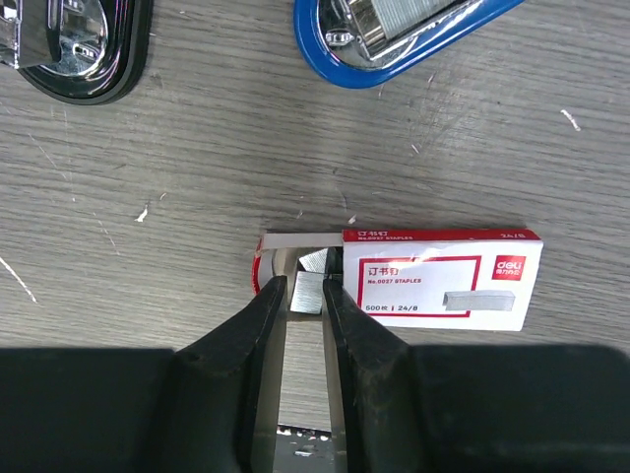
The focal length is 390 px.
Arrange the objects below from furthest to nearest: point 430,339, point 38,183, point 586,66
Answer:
point 430,339 > point 38,183 > point 586,66

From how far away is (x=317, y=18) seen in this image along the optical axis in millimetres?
101

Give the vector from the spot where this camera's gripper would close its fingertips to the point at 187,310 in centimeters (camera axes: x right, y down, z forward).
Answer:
(-5.1, 1.3, 1.9)

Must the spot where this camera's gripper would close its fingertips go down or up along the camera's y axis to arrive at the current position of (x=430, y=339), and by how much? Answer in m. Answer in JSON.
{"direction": "down", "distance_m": 0.026}

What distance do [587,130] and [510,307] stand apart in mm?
65

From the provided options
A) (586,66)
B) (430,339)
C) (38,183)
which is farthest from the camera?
(430,339)

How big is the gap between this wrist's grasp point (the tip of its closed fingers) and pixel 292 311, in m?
0.012

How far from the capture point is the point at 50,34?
0.301 ft

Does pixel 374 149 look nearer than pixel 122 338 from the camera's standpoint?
Yes

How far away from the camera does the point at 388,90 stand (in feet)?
0.392

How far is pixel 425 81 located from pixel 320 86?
0.032m

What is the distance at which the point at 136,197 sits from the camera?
14.2 cm

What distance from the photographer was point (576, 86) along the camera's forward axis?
0.382 ft

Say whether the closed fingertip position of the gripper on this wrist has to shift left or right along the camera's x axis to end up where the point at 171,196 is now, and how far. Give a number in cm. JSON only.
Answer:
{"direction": "left", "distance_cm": 4.8}

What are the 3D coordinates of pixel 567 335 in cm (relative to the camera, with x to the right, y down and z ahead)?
(11.2, 4.1, 16.6)

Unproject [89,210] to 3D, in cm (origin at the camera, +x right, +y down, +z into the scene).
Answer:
(-8.4, -1.2, 14.5)

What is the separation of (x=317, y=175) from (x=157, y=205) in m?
0.060

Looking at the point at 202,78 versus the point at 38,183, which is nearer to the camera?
the point at 202,78

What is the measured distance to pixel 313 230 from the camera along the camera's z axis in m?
0.145

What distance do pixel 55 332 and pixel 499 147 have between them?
7.99 inches

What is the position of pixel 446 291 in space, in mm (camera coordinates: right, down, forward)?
(50, 18, 141)

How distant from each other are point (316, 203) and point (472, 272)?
0.199 feet

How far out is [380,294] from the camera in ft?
0.468

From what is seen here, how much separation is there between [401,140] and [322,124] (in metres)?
0.026

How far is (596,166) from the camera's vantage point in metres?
0.128

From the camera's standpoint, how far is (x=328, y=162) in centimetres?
13.2

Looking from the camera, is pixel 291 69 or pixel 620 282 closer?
pixel 291 69
